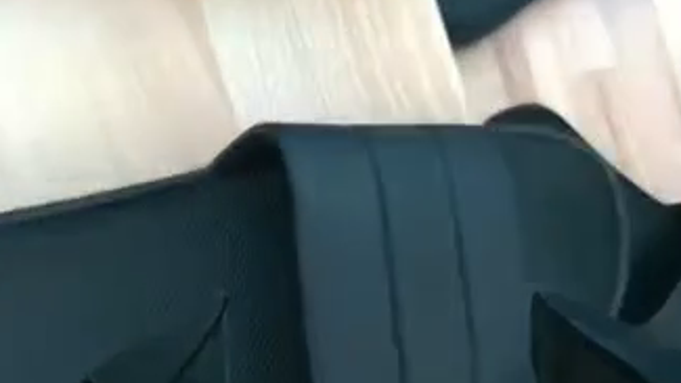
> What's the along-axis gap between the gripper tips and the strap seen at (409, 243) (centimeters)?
Roughly 6.3 cm.
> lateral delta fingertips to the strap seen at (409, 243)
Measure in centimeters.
Right 1.3 cm.
